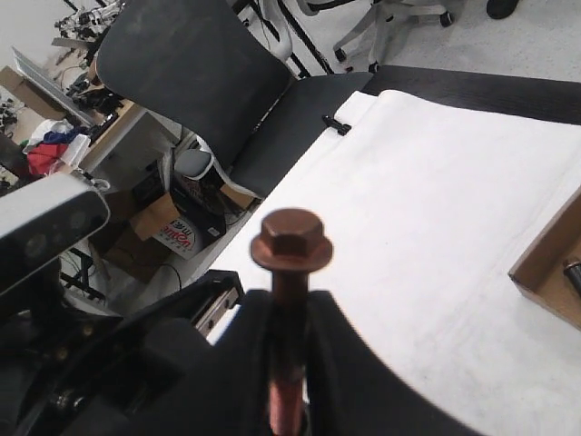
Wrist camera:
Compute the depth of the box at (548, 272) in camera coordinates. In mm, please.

409 millimeters.

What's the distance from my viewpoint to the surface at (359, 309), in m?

0.517 meters.

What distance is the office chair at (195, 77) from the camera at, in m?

1.453 meters.

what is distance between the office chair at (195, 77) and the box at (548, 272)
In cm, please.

126.5 centimeters.

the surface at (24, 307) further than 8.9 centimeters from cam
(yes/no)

Yes.

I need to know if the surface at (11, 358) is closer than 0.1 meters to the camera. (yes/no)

No.

